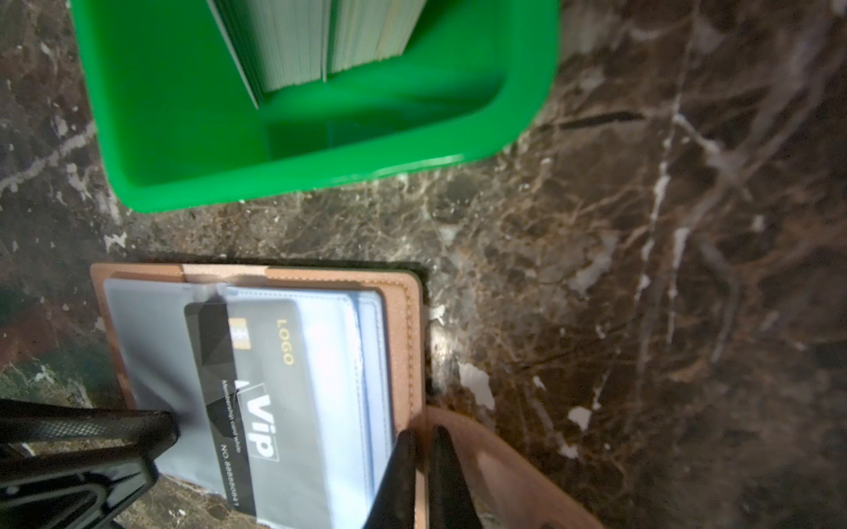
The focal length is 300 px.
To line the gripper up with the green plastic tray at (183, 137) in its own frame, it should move 2.4in left and 3.3in up.
